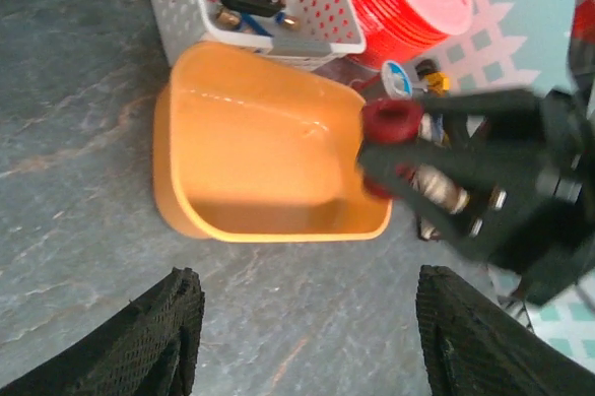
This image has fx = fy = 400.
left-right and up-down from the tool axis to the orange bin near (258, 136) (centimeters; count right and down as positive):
-6.1, 7.9
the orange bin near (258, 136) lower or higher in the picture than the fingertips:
higher
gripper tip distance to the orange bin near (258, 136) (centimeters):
33.1
